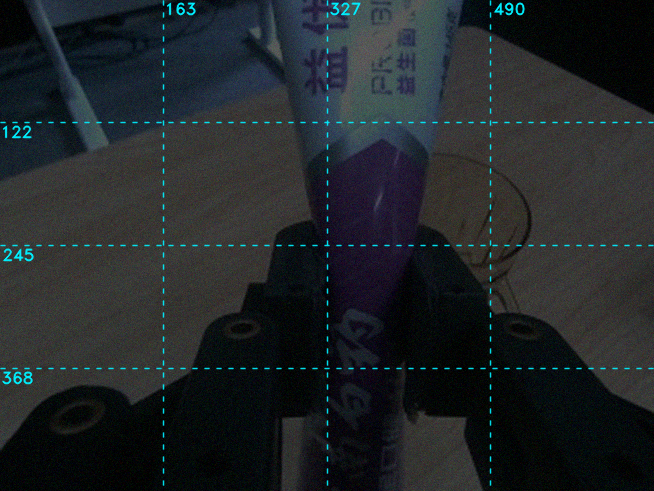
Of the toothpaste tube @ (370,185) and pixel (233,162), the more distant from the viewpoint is pixel (233,162).
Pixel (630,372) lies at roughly 27 centimetres from the camera.
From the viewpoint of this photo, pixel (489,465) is 7 centimetres away.
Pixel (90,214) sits 34 centimetres from the camera.
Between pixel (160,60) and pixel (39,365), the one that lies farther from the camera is pixel (160,60).
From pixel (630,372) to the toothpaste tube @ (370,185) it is 27 centimetres.
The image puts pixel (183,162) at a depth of 39 centimetres.
